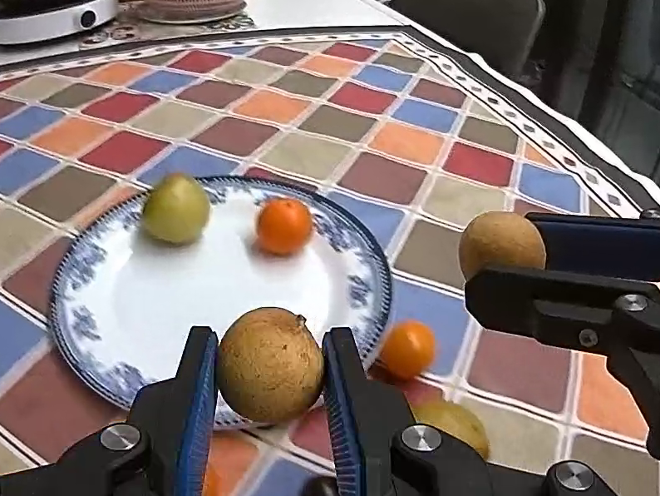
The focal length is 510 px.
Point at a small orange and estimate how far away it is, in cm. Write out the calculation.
Location: (283, 226)
Edges: (283, 197), (283, 258)
Size in pixels = 258 − 197 = 61 px
Physical size ≈ 4.2 cm
Distance = focal length × physical size / size in pixels = 510 × 4.2 / 61 = 35.1 cm
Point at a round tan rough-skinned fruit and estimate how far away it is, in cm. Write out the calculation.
Location: (272, 364)
Edges: (270, 307), (270, 426)
Size in pixels = 426 − 307 = 119 px
Physical size ≈ 2.7 cm
Distance = focal length × physical size / size in pixels = 510 × 2.7 / 119 = 11.6 cm
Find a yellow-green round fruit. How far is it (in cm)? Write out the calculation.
Location: (175, 210)
Edges: (166, 246), (187, 176)
Size in pixels = √((187 − 166)² + (246 − 176)²) = 73 px
Physical size ≈ 5.0 cm
Distance = focal length × physical size / size in pixels = 510 × 5.0 / 73 = 34.9 cm
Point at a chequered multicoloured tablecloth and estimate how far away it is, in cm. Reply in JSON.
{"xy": [76, 146], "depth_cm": 48.5}
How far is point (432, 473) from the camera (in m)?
0.07
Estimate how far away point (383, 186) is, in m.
0.44
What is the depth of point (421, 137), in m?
0.51
